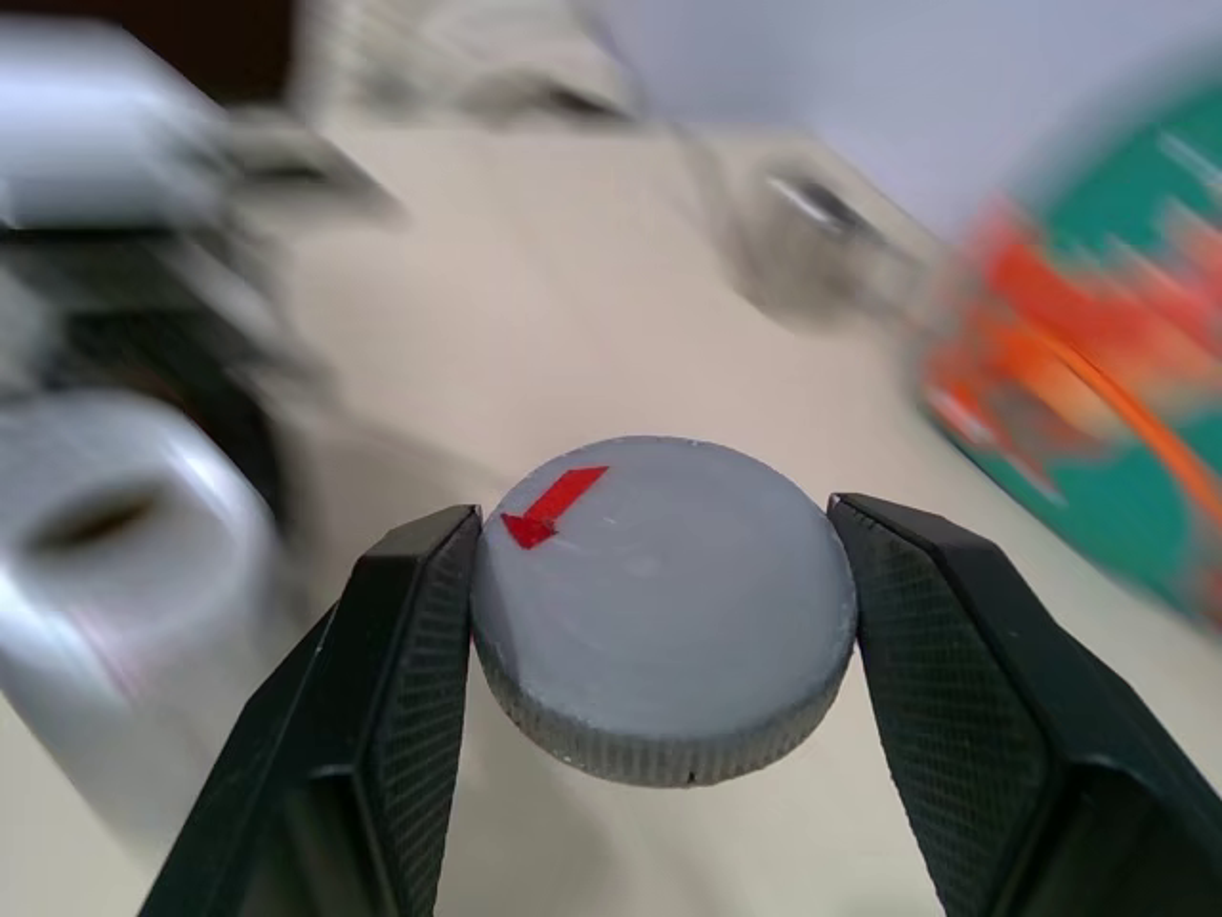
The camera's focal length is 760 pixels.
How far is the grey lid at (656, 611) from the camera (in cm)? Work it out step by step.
Real size ≈ 4.5 cm
Opposite edges: (474, 611), (854, 611)
Apparent size = 854 - 474 = 380 px
Distance from the camera = focal length × real size / apparent size = 760 × 4.5 / 380 = 9.0 cm
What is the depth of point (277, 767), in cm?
5.9
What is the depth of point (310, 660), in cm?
6.6
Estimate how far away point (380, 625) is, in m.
0.068
